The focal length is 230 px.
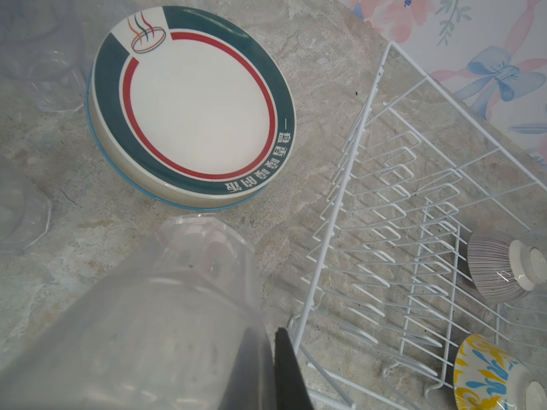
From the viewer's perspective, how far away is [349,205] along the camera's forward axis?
1.127ft

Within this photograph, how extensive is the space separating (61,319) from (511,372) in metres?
0.504

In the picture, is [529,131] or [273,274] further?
[529,131]

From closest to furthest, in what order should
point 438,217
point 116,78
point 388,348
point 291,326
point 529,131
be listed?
point 116,78 < point 291,326 < point 388,348 < point 438,217 < point 529,131

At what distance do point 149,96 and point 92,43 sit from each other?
0.342 feet

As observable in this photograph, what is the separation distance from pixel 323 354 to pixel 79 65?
0.410 metres

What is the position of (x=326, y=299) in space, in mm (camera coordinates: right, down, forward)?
(67, 113, 295)

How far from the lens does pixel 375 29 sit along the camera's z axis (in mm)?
464

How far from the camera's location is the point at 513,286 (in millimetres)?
348

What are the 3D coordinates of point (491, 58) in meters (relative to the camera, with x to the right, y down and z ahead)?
(0.411, -0.258, 0.459)

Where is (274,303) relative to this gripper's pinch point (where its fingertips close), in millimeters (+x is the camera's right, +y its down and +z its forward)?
(6, 56, 174)

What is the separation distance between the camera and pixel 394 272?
35.0 centimetres

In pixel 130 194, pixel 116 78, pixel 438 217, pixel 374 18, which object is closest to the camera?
pixel 116 78

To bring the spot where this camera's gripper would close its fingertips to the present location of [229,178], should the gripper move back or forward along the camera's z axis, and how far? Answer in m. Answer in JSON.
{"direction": "forward", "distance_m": 0.142}

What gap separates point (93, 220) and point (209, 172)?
11.9cm

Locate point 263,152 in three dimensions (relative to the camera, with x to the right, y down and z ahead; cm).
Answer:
(-1.3, -5.5, 26.0)

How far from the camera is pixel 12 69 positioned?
213 millimetres

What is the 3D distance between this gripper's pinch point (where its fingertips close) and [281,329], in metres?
0.010

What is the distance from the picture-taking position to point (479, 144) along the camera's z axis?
0.525 metres

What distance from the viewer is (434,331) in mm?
356

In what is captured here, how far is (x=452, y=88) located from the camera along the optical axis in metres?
0.521

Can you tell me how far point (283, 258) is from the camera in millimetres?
283

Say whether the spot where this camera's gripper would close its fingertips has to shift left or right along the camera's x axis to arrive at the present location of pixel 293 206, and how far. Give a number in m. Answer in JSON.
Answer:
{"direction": "right", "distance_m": 0.031}

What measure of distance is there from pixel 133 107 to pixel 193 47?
0.098 meters

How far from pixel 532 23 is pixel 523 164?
1.031 ft

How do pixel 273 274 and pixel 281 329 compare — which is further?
pixel 273 274

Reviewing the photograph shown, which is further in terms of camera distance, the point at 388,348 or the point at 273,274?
the point at 388,348
